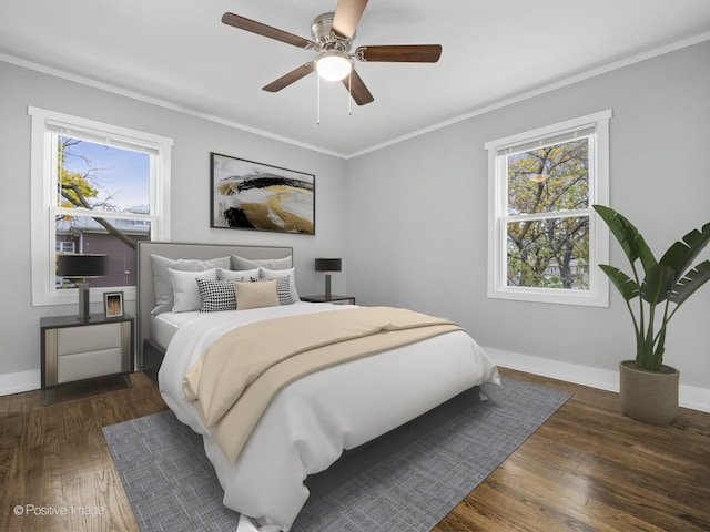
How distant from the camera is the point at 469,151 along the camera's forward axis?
384 cm

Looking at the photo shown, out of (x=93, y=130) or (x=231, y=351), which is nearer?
(x=231, y=351)

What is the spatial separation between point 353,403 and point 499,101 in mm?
3373

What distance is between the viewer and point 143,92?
11.0 feet

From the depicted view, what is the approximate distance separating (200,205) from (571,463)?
3.93m

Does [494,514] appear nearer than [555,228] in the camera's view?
Yes

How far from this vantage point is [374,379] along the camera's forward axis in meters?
1.79

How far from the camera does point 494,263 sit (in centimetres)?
365

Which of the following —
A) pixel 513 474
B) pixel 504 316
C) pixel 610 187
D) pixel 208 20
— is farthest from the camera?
pixel 504 316

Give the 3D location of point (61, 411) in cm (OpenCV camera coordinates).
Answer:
(-211, 105, 249)

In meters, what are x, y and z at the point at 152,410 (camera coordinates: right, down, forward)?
(-1.48, 1.06, 2.53)

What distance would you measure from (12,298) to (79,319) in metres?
0.55

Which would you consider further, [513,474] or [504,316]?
[504,316]

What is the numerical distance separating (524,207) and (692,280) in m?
1.59

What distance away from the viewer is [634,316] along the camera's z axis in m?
2.61

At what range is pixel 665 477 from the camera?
5.79 ft

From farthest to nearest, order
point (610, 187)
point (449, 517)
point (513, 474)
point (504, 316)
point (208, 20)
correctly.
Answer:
point (504, 316) > point (610, 187) > point (208, 20) > point (513, 474) > point (449, 517)

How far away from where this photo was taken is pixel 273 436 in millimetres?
1417

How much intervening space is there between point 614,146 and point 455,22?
171 centimetres

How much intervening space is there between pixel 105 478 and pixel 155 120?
3221 mm

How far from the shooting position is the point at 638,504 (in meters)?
1.57

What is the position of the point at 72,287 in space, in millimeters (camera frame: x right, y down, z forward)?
(-2545, 195, 3111)

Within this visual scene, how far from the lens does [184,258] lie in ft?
11.7
